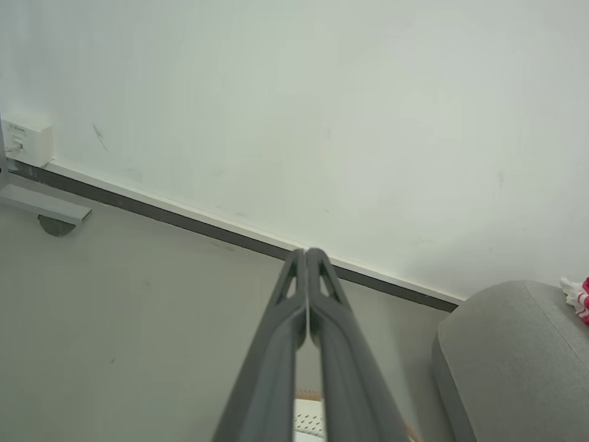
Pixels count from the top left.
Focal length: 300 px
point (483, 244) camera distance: 792 millimeters
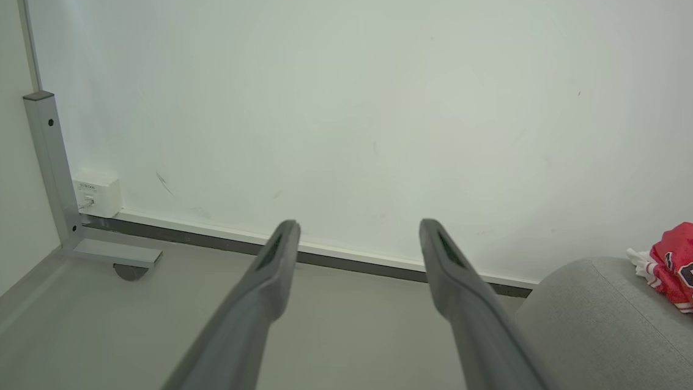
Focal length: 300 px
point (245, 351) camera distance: 66 millimeters
